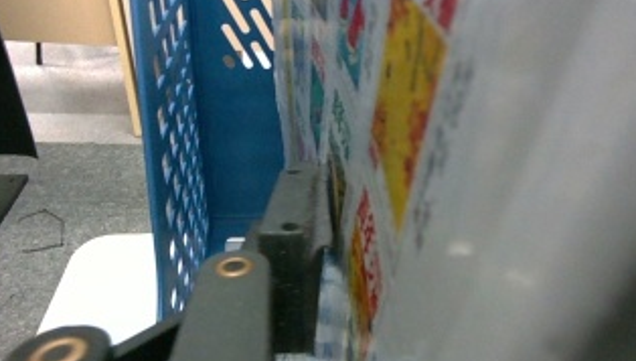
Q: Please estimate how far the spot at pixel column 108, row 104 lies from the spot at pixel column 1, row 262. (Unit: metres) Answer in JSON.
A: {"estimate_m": 0.801}
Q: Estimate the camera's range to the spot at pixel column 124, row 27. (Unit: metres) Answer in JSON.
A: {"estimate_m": 1.345}
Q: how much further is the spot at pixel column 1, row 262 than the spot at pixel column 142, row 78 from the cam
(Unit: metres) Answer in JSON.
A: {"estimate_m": 0.966}
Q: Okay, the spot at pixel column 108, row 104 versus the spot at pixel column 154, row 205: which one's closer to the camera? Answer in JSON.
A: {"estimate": "spot at pixel column 154, row 205"}
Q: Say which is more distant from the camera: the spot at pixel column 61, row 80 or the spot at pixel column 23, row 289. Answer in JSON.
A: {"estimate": "spot at pixel column 61, row 80"}
